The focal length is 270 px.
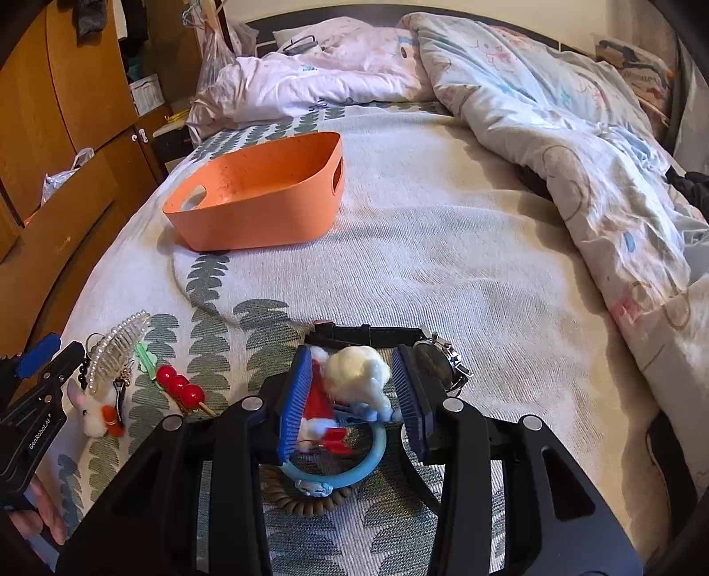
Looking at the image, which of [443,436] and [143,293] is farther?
[143,293]

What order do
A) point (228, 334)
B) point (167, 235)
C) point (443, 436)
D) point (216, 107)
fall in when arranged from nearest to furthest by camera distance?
point (443, 436) < point (228, 334) < point (167, 235) < point (216, 107)

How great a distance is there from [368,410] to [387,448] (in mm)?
27

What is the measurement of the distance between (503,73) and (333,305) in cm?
87.1

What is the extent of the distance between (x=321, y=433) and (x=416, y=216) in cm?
21.3

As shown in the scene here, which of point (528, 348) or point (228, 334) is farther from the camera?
point (228, 334)

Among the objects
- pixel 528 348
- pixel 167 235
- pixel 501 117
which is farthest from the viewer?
pixel 501 117

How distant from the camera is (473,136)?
1.448 feet

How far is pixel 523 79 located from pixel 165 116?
176.6cm

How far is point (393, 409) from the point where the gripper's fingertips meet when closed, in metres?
0.038

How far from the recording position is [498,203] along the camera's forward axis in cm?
26.7

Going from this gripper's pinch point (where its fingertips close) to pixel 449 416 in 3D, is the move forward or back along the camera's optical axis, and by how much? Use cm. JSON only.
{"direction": "back", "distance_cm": 6.1}

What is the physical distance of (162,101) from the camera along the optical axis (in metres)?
1.085

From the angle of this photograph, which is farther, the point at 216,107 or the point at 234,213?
the point at 216,107

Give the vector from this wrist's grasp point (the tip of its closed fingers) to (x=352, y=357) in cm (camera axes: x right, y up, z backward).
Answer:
(0.0, -0.1, -0.6)

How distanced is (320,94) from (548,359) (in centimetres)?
67.3

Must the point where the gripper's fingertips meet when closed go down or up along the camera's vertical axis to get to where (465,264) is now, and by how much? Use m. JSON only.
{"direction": "up", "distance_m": 0.054}

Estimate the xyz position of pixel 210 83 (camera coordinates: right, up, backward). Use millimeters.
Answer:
(-569, 818, -786)

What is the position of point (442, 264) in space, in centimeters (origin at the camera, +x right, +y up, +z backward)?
(8.1, 1.7, -22.9)

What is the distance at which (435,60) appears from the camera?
21.02 inches

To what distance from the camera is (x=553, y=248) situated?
0.224 m

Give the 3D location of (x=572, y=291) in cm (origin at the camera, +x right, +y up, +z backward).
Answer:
(19.9, -0.7, -18.6)

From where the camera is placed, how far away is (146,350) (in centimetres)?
20.1

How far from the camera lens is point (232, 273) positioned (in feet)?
0.803

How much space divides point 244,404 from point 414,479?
0.093 metres

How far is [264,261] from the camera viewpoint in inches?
9.97

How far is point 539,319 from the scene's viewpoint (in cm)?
17.6
